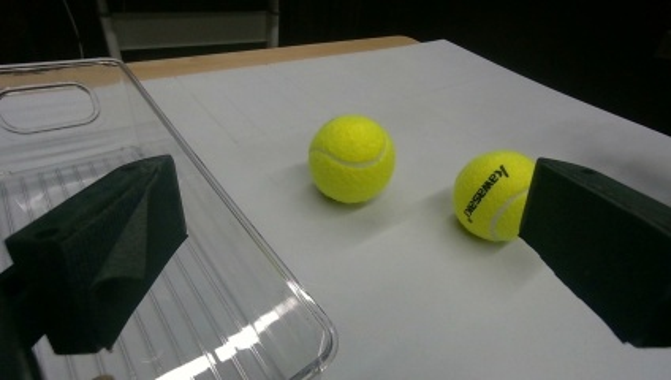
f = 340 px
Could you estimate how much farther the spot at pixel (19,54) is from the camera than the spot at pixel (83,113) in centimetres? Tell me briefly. Roughly 85.4 cm farther from the camera.
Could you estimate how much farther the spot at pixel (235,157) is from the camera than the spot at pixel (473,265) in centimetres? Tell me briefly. Roughly 5.1 cm farther from the camera.
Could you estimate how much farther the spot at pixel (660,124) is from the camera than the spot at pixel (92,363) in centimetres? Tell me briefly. Roughly 41.3 cm farther from the camera.
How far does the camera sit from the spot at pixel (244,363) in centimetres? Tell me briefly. The spot at pixel (244,363) sits about 16.7 cm away.
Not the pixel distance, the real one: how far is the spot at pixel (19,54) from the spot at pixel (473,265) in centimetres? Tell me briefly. Estimated: 148.8 cm.
